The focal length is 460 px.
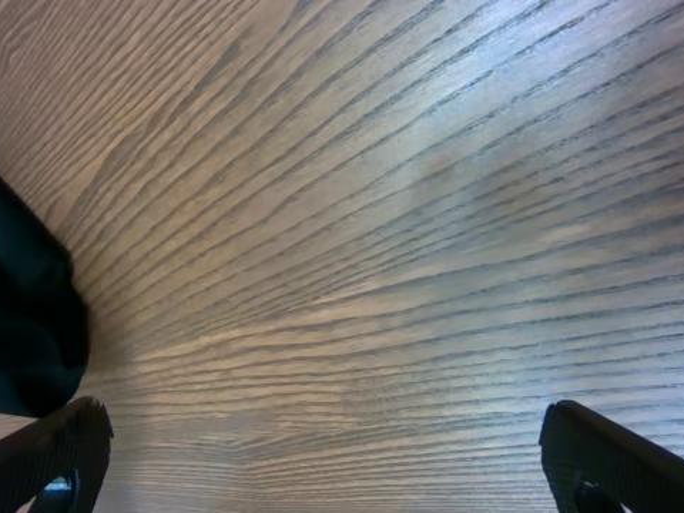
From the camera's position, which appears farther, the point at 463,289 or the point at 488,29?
the point at 463,289

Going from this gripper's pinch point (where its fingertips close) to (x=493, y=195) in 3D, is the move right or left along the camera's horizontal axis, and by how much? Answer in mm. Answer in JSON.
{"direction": "right", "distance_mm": 58}

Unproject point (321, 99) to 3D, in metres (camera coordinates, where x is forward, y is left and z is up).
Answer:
(0.186, 0.008, 0.063)

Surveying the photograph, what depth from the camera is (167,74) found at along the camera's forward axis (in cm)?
21.7

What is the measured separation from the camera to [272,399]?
0.875 ft

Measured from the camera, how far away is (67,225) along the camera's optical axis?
0.994ft

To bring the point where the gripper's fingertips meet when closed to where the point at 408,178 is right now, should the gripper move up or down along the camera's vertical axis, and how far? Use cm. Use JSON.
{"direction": "up", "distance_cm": 6.5}

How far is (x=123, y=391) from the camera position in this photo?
1.140 ft

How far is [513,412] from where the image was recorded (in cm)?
19.7

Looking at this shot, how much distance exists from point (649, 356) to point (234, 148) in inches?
7.33

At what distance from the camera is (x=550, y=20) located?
14.2 cm

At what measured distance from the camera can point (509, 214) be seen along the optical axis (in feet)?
0.55

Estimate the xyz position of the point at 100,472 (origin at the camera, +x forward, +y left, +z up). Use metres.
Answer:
(0.091, 0.049, -0.044)

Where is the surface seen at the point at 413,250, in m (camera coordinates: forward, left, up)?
(0.191, -0.029, 0.003)

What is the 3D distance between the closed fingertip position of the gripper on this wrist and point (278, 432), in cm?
19.7

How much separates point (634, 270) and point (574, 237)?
0.02 m

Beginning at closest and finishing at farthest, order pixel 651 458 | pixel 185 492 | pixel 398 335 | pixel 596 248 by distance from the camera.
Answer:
pixel 651 458 → pixel 596 248 → pixel 398 335 → pixel 185 492

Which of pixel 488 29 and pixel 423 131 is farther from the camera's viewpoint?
pixel 423 131

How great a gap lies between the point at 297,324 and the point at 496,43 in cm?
15.3

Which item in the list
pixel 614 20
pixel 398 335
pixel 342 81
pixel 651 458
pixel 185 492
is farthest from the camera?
pixel 185 492

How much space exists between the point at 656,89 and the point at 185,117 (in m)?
0.19

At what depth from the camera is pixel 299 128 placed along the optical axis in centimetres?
19.5

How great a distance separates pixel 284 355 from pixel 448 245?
11.4 cm

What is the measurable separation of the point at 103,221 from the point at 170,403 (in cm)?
13.5

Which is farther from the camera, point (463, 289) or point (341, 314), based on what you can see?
point (341, 314)

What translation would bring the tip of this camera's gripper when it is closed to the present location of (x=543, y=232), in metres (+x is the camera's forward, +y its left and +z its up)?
(0.070, -0.075, 0.043)

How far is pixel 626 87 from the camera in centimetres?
13.9
